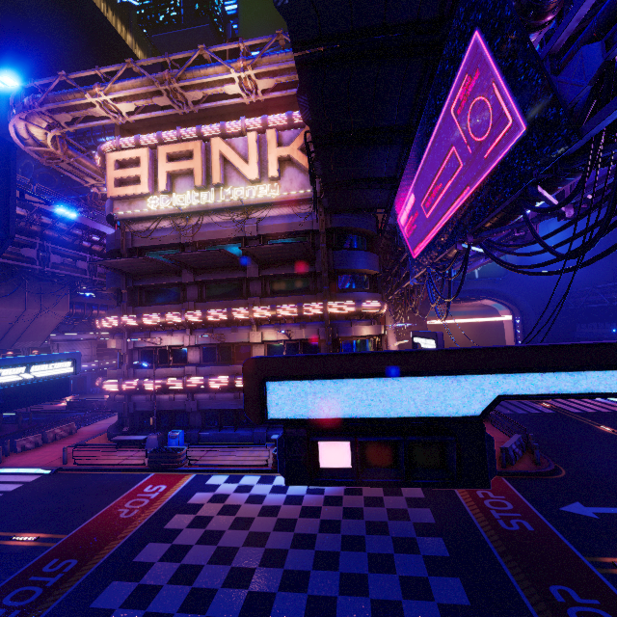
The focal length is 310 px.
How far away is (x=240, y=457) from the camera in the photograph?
751 inches

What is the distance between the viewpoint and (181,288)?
76.2 feet

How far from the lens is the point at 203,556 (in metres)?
10.9

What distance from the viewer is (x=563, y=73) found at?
5.89m

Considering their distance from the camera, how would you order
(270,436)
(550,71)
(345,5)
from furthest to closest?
(270,436) → (345,5) → (550,71)

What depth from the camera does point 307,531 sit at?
39.3 ft

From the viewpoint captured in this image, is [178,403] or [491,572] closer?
[491,572]

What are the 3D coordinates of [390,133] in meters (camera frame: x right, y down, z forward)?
(3.33, -7.07, 12.47)

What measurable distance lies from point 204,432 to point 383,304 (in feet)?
52.0

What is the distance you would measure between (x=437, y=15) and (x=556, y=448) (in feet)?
72.5

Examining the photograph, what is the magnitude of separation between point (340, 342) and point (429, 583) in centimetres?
1348

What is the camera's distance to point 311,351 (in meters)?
22.1

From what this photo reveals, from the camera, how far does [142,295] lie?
24.1 metres

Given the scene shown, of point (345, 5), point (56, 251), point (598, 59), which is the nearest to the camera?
point (598, 59)

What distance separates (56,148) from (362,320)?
29667 mm

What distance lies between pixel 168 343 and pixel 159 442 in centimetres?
679

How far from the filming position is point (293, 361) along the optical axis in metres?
4.09

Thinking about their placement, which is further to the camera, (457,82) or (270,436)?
(270,436)

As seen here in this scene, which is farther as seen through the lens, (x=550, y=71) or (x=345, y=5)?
(x=345, y=5)

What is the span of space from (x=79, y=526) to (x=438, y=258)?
2000cm

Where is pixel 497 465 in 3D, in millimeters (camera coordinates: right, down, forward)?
(9959, 8236, 16219)

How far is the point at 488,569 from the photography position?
31.8 feet

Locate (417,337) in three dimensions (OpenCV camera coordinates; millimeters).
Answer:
(5578, 1499, 15727)
